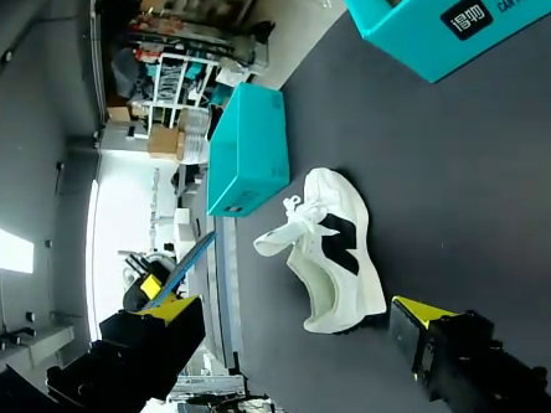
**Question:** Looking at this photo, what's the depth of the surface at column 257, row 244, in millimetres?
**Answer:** 396 millimetres

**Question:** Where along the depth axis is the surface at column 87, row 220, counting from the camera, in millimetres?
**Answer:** 3954 millimetres

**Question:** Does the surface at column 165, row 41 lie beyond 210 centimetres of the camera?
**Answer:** Yes

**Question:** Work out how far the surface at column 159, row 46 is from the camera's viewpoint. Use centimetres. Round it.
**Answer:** 261 centimetres

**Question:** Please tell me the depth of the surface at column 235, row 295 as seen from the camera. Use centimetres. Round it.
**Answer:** 104 centimetres

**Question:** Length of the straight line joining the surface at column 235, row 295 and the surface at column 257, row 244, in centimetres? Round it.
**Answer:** 74 centimetres

